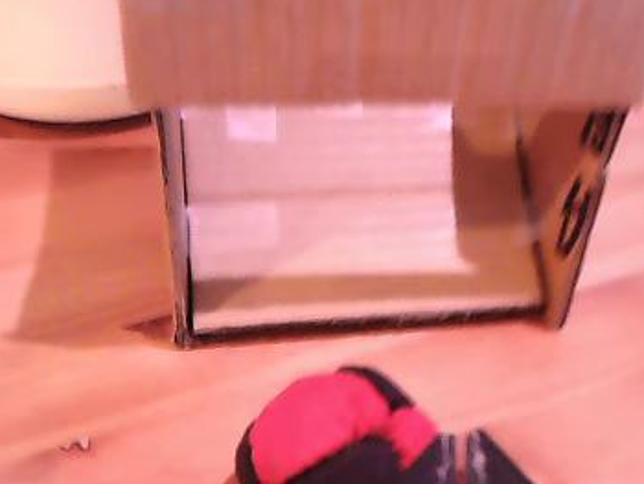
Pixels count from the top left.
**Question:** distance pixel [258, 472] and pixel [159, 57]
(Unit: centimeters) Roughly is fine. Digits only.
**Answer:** 12

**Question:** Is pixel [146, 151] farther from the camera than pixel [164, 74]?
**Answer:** Yep.

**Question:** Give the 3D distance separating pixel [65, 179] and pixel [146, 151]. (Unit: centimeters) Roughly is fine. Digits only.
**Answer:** 4

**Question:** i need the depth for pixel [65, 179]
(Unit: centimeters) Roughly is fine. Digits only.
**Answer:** 39

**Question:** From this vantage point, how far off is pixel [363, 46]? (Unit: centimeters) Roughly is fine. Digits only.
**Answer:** 24

